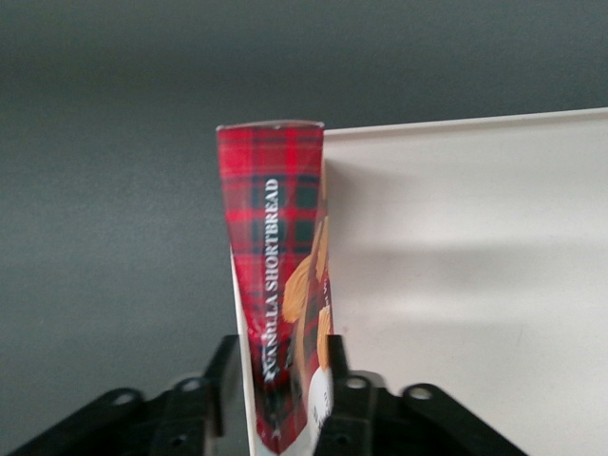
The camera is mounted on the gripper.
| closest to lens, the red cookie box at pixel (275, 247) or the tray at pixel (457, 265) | The red cookie box. |
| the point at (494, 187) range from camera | 241 mm. |
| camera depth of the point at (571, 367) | 244 mm. |
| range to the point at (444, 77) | 239 mm. |
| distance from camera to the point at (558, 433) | 246 mm. |
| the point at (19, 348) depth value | 244 mm. |
